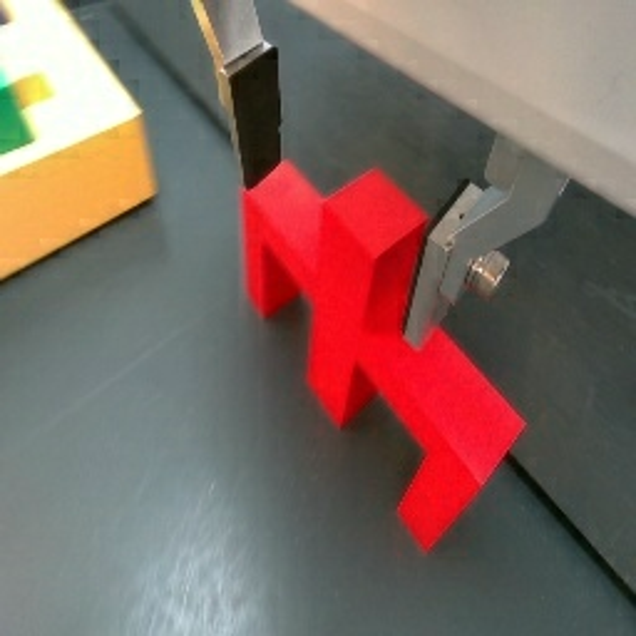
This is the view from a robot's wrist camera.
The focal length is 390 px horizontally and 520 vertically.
Input: Along the viewing direction, how far away is the surface at 247,363?
Output: Roughly 23.3 cm.
Input: Tell me the distance from the camera to the surface at 319,408.
Output: Roughly 22.2 cm.
Input: What's the distance from my viewpoint to the surface at 172,513?
Output: Roughly 19.0 cm.
Input: How far do you reckon the surface at 408,120 is from the surface at 286,567?
Output: Roughly 20.6 cm.
Input: Order the surface at 299,93 and the surface at 296,602 by distance to the camera: which is closest?
Output: The surface at 296,602.
Input: Which is at a greater distance from the camera, the surface at 286,567 or the surface at 408,120?
Output: The surface at 408,120.
